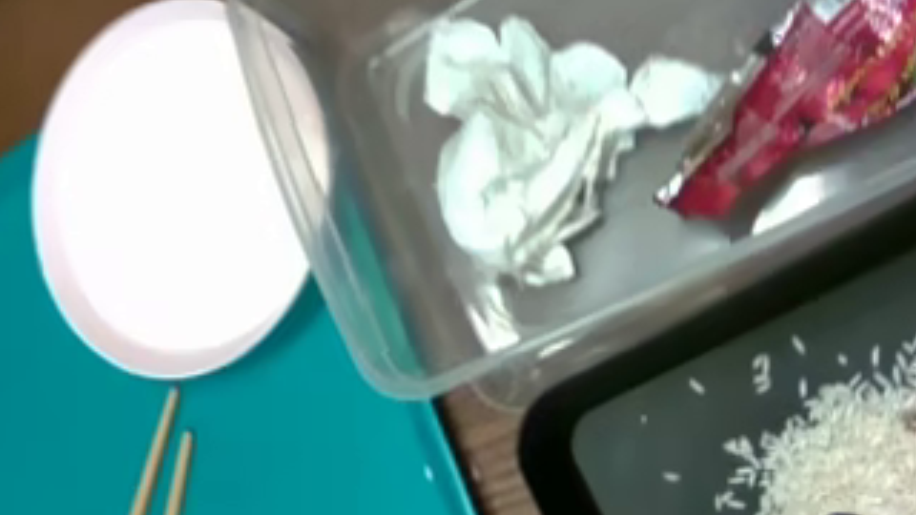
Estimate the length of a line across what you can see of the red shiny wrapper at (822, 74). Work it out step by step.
True size ≈ 4.6 cm
Endpoints: (780, 25), (866, 125)
Size in the image = √((866 − 780)² + (125 − 25)²) = 132 px
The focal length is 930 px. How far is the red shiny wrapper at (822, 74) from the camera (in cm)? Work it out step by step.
Distance = focal length × true size ÷ size in the image = 930 × 4.6 ÷ 132 = 32.4 cm
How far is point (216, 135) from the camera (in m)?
0.48
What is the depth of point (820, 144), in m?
0.35
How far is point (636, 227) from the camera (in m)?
0.37
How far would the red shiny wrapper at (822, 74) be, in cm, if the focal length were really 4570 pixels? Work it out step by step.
Distance = focal length × true size ÷ size in the image = 4570 × 4.6 ÷ 132 = 159.3 cm
